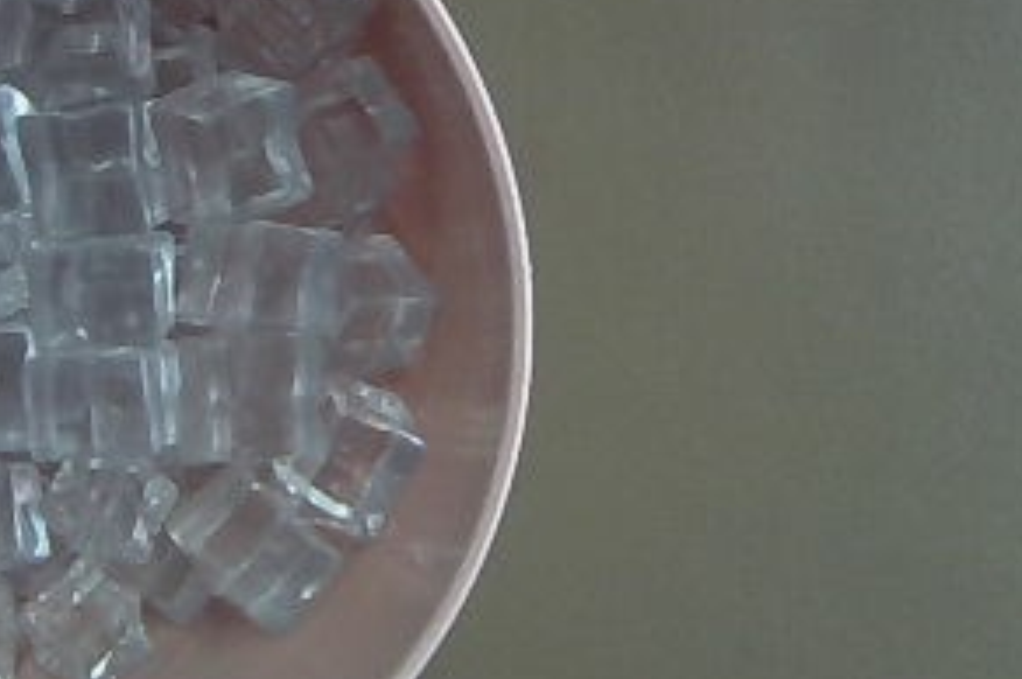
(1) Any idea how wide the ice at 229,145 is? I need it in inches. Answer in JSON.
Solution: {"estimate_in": 1.0}
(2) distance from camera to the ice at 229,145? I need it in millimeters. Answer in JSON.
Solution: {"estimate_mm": 301}
